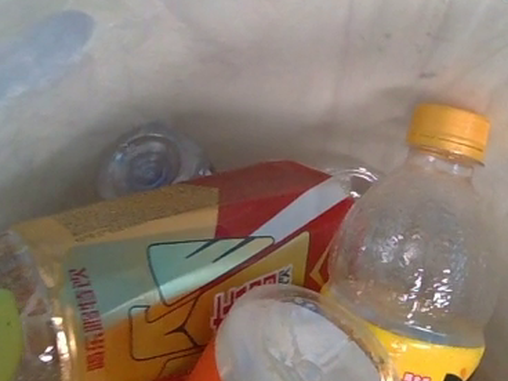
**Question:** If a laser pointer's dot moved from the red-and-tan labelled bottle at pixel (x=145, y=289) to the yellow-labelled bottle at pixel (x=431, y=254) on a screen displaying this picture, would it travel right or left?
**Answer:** Right

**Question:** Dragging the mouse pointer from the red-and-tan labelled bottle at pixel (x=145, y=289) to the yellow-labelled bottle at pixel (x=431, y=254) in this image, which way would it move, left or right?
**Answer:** Right

